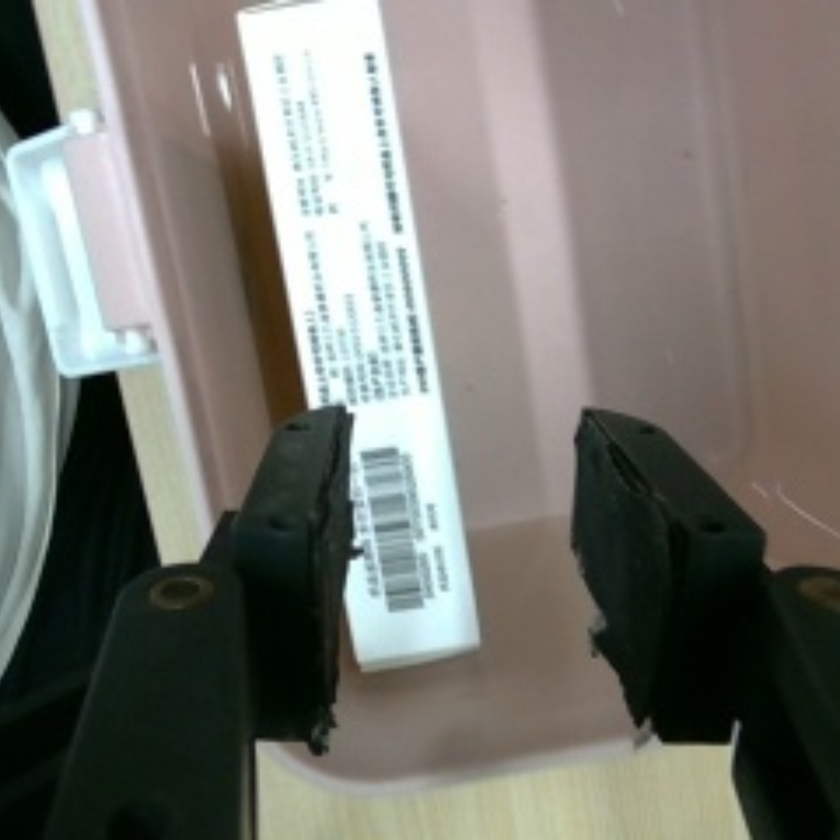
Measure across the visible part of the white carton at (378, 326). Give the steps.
Real span ≈ 2.8 cm
Edges: (294, 342), (429, 318)
Span in pixels = sqrt((429 - 294)^2 + (342 - 318)^2) = 137 px
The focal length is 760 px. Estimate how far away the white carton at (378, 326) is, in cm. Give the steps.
Distance from the camera = focal length * real span / span in pixels = 760 * 2.8 / 137 = 15.5 cm
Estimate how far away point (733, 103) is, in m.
0.24
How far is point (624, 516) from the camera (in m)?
0.09
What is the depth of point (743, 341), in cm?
25.4
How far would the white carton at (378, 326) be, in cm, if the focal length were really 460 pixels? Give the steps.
Distance from the camera = focal length * real span / span in pixels = 460 * 2.8 / 137 = 9.4 cm
